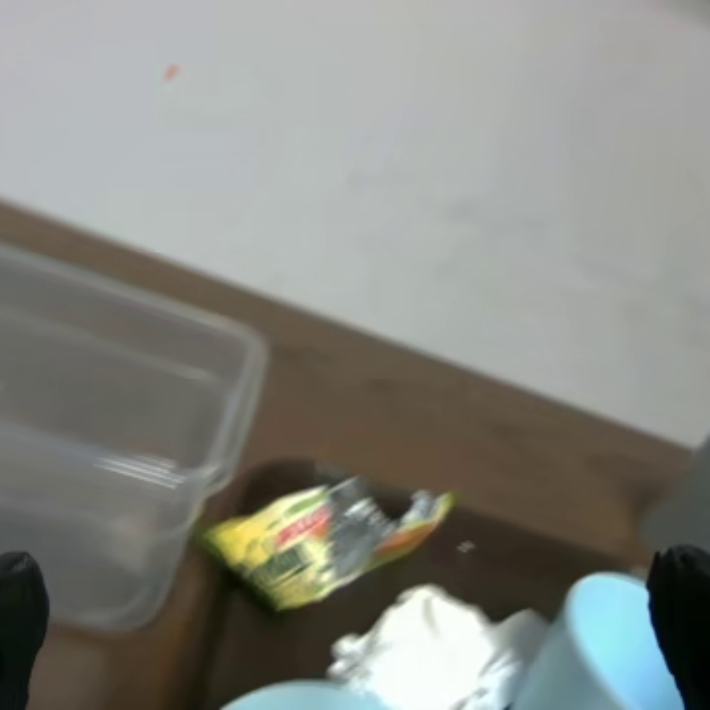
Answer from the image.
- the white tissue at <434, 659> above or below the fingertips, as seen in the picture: Below
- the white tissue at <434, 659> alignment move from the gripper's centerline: Right: 1.5in; down: 7.1in
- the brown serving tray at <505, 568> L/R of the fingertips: Right
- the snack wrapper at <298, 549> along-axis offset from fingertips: 6.8in
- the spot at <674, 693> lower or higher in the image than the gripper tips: Lower
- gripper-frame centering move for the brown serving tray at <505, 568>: Right: 3.8in; down: 8.6in
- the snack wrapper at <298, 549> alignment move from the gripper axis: Left: 1.0in; down: 6.1in
